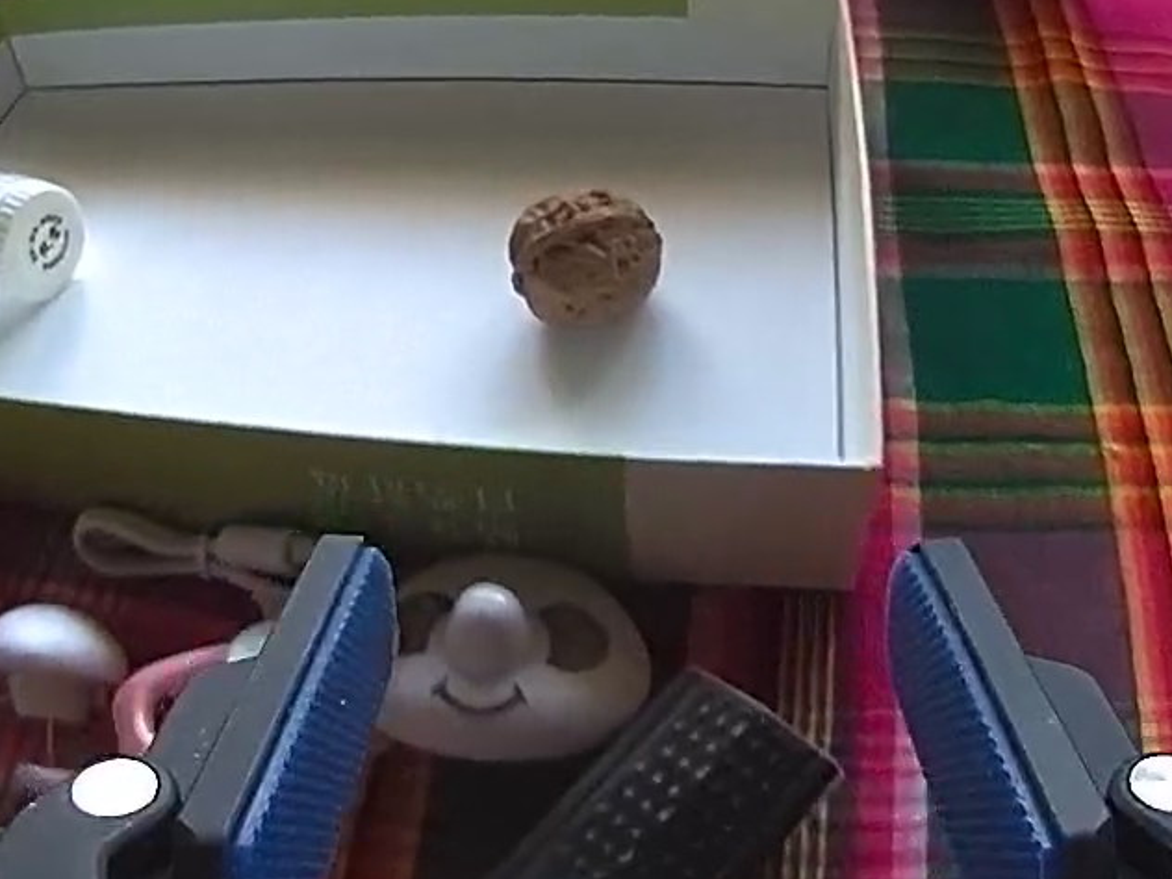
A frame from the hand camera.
Measure the width of the walnut near x=581, y=249 from the image.
approx. 1.1 in
What is the depth value of the walnut near x=581, y=249?
approx. 8.5 in
